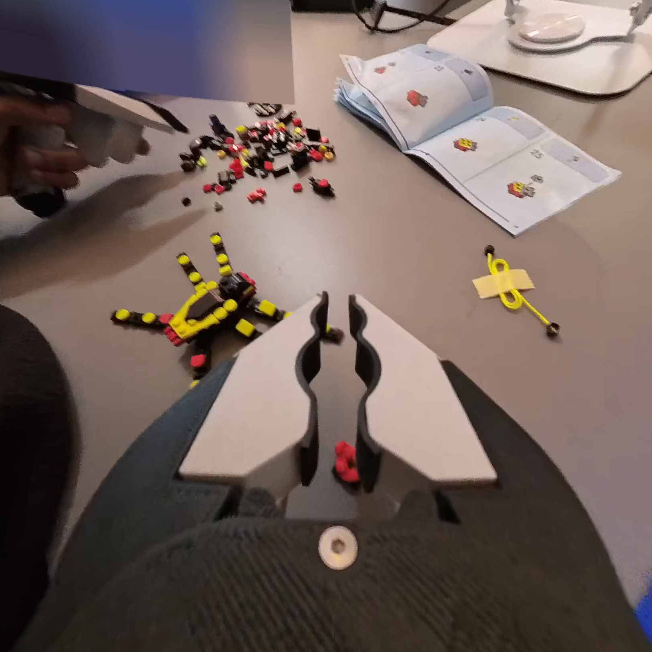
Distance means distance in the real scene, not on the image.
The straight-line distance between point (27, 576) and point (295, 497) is thirteen centimetres.
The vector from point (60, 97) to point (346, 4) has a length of forty-four centimetres.
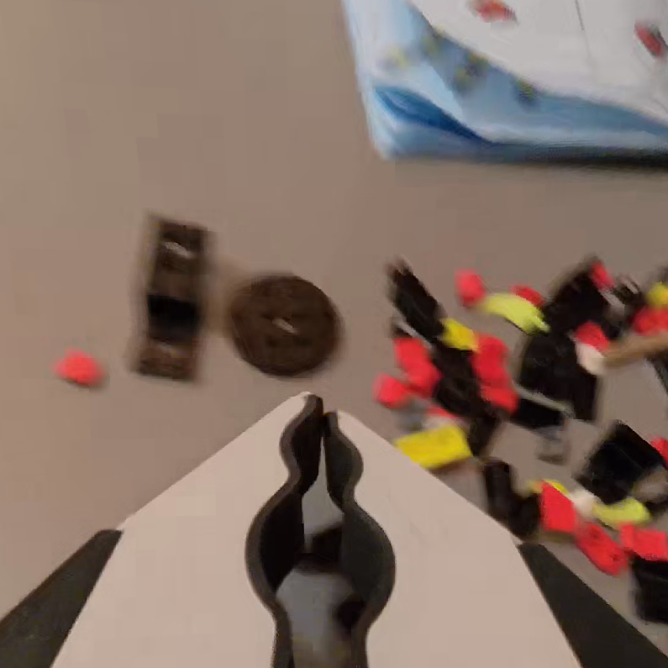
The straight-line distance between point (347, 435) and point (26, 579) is eight centimetres.
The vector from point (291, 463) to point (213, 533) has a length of two centimetres.
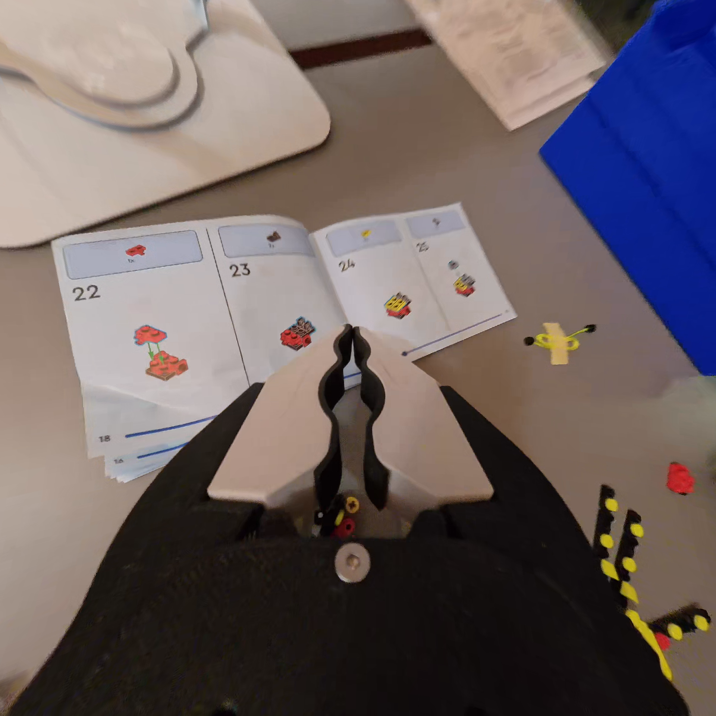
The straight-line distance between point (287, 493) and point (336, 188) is twenty-one centimetres.
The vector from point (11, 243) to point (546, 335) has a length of thirty-three centimetres.
